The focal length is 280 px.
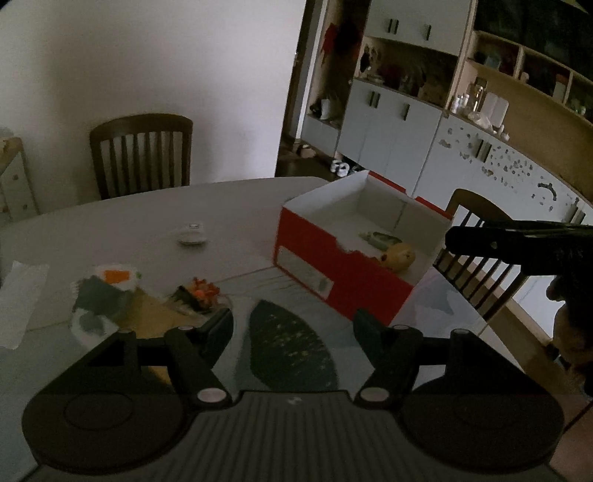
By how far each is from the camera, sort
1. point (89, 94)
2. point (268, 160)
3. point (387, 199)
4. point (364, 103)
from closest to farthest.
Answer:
point (387, 199) < point (89, 94) < point (268, 160) < point (364, 103)

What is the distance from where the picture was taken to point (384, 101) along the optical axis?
6.663 feet

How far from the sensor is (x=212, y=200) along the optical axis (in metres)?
0.56

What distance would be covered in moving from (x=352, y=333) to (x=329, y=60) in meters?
3.11

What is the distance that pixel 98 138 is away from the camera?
835mm

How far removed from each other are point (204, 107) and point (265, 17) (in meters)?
0.50

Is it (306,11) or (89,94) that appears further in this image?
(306,11)

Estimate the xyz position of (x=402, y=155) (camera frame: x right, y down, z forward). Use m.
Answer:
(0.890, -0.749, 2.050)

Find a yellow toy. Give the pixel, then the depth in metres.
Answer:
(399, 256), 0.443 metres

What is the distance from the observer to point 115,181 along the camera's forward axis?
3.316ft

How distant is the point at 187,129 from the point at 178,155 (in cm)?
14.1

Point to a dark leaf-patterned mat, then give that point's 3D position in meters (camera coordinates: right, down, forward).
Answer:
[289, 348], at (-0.005, 0.126, 0.330)

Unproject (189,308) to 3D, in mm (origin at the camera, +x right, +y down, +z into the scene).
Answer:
(-129, 75, 322)

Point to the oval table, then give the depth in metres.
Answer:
[130, 218], 0.463 metres

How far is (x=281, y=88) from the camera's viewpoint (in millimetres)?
1198

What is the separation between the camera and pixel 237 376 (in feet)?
0.94

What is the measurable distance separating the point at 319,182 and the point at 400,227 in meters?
0.25

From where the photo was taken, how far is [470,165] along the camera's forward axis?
1581mm

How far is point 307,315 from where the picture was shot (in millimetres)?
377

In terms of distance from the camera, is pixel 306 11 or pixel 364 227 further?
pixel 306 11

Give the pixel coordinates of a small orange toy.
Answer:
(199, 289)

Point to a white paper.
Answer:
[22, 296]

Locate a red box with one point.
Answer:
[314,256]
